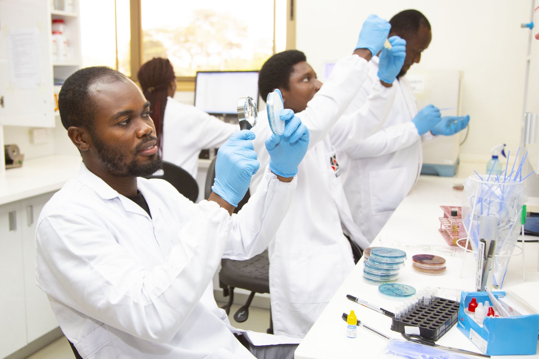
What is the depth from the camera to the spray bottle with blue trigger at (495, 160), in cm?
234.0
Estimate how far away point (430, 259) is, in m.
1.325
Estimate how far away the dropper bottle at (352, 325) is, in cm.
97.2
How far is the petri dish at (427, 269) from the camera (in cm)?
129.4
